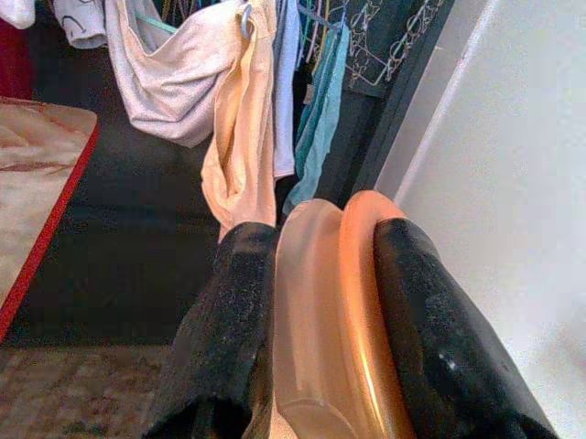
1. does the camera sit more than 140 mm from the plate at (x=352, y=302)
no
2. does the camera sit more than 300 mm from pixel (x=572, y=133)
yes
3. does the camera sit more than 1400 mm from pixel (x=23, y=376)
no
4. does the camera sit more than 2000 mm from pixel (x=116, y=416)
no
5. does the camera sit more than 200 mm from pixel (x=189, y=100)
yes
